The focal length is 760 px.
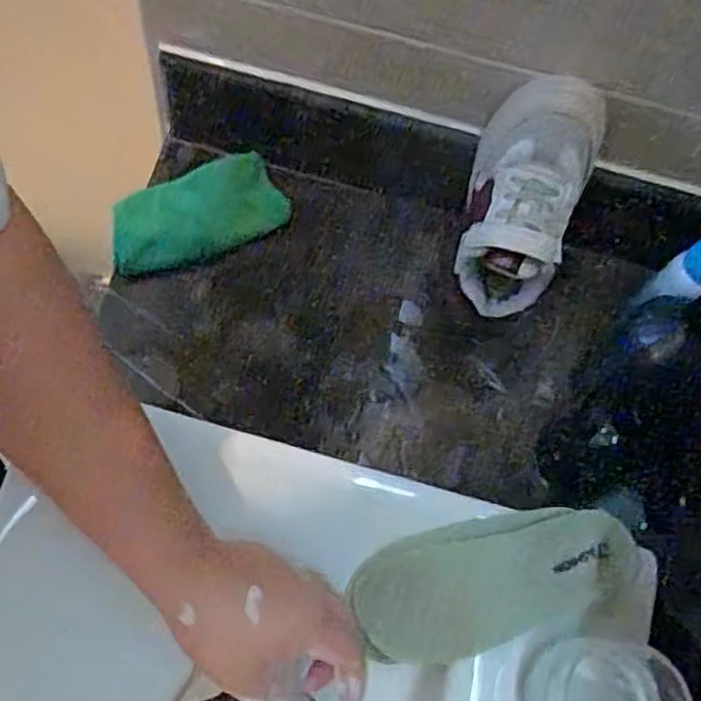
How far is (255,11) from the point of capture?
60.3 centimetres

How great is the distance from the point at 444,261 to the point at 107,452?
0.371 metres

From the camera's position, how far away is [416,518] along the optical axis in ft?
1.688

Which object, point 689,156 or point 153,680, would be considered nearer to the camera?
point 153,680

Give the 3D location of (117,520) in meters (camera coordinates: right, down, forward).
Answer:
(-0.130, 0.095, 0.406)

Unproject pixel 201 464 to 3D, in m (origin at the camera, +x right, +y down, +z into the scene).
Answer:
(-0.106, 0.081, 0.523)

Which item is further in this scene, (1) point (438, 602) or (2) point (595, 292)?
(2) point (595, 292)

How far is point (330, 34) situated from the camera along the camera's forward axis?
0.624m

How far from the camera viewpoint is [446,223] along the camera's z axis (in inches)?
26.80

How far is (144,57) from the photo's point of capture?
67.5 cm

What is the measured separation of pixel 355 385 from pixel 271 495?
0.183 meters

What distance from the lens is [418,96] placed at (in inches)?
26.24

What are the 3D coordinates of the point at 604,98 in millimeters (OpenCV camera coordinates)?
(194, -192, 626)

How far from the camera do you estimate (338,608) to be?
1.478 feet

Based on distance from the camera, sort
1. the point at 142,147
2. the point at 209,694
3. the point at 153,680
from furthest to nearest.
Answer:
the point at 142,147 > the point at 153,680 > the point at 209,694

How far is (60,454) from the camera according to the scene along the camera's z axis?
1.297 feet

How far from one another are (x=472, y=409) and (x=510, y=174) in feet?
0.639

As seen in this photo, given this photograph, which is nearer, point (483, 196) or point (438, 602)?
point (438, 602)

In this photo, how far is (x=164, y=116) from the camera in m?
0.730

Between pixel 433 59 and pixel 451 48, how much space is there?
1.8cm

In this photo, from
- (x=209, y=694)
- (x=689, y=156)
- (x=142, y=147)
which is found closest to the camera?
(x=209, y=694)

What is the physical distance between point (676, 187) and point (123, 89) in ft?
1.603

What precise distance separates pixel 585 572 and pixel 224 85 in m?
0.502
